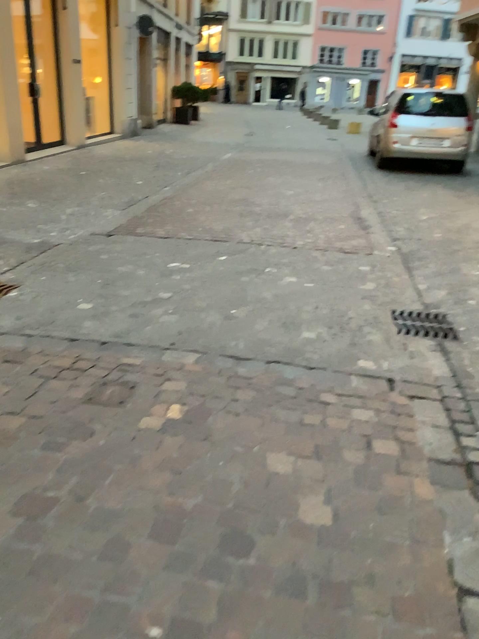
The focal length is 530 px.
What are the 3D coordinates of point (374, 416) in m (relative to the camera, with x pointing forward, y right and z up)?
(2.36, 0.61, -0.47)

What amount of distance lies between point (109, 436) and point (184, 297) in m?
1.64

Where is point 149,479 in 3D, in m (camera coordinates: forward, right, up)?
(1.88, -0.32, -0.60)

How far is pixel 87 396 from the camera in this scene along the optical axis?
7.79ft

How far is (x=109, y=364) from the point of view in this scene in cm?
267

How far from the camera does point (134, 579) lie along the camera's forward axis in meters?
1.50

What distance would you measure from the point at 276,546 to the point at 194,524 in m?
0.27

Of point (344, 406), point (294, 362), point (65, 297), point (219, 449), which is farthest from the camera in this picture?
point (65, 297)

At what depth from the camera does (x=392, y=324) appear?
3377 mm

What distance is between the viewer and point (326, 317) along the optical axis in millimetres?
3408

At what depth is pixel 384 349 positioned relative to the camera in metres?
3.02

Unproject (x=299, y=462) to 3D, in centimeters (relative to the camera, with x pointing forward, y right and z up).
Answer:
(203, 23, -57)

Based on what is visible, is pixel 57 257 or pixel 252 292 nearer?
pixel 252 292

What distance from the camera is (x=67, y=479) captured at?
6.11ft

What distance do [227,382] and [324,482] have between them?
30.7 inches

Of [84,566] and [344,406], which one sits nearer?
[84,566]

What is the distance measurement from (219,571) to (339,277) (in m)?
2.96

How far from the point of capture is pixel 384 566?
1.60 meters

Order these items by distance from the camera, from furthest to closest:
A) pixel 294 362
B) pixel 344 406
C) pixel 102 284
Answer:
pixel 102 284
pixel 294 362
pixel 344 406

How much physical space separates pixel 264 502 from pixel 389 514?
0.43 m

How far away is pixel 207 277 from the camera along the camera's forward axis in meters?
4.03

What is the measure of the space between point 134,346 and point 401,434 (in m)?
1.44

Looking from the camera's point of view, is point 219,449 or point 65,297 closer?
point 219,449
